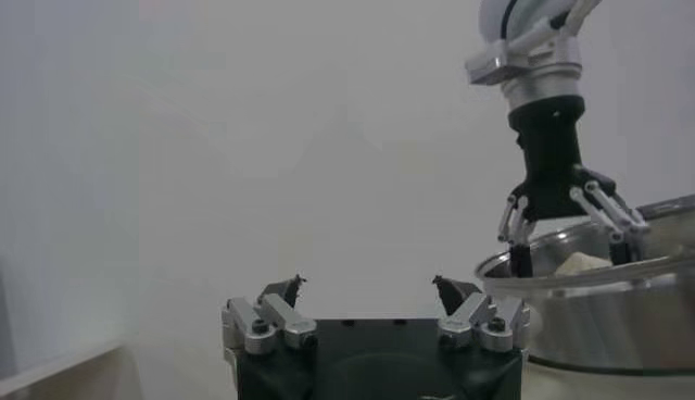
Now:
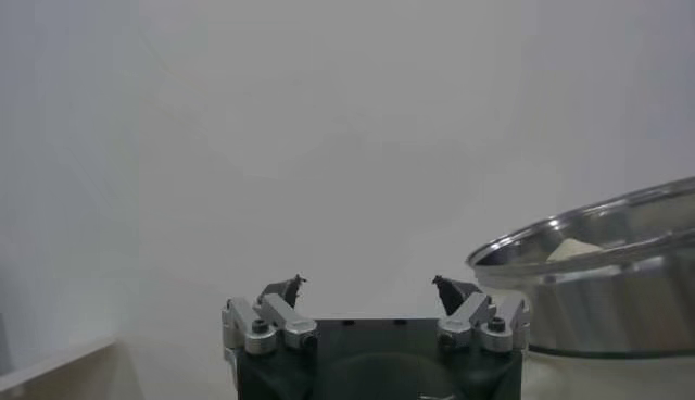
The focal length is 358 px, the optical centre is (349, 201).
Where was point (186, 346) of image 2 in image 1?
[190, 351]
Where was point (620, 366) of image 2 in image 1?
[630, 384]
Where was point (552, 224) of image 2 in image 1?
[560, 237]
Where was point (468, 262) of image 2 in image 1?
[477, 273]
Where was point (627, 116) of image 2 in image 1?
[635, 130]
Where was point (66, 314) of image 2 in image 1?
[73, 316]
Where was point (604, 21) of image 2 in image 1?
[613, 35]
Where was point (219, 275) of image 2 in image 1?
[225, 281]
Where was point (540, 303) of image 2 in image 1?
[548, 317]
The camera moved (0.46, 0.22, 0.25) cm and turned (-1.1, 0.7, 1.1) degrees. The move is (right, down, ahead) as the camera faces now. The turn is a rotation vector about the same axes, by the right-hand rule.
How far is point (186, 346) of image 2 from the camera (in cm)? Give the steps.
Same point in image 1: (190, 351)
Lens distortion: small
Without the rotation = (190, 351) rotated by (1.1, -0.7, -1.1) degrees = (189, 347)
Disparity in x = 189 - 186 = 3 px, too small to triangulate
Depth by eye ≈ 62.7 cm
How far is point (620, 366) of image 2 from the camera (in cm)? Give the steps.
Same point in image 1: (630, 384)
Lens distortion: small
Without the rotation = (630, 384) rotated by (1.1, -0.7, -1.1) degrees = (624, 368)
Disparity in x = 624 - 620 = 4 px, too small to triangulate
Depth by eye ≈ 23.8 cm
